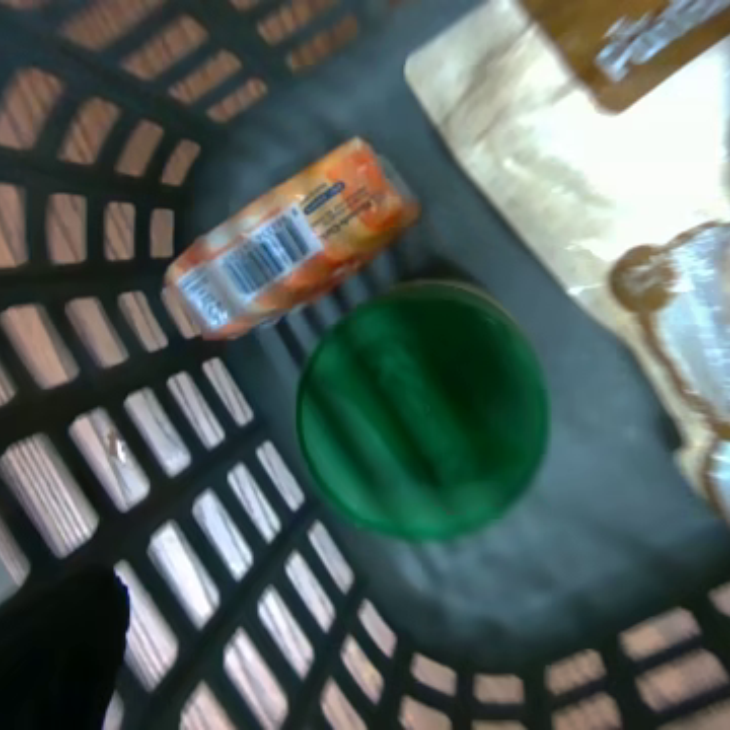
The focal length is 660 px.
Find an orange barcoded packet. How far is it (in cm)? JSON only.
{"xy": [288, 240], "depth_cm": 19.4}
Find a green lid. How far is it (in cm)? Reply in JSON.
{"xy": [422, 406], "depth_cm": 16.8}
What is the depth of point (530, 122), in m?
0.210
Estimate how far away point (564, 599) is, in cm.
25.9
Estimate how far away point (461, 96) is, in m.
0.221
